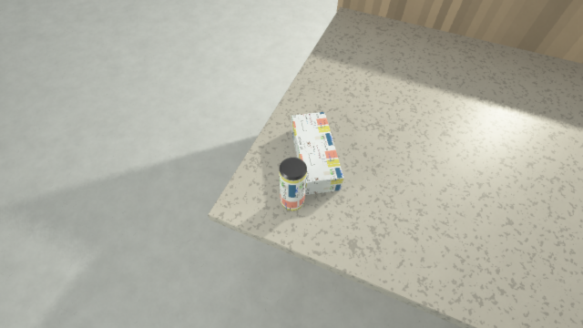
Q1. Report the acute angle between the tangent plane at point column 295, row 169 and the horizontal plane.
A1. About 0°.

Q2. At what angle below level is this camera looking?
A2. About 55°.

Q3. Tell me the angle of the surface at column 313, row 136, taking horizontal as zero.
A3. About 0°.

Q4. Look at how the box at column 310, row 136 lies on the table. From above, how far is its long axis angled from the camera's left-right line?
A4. About 81°.

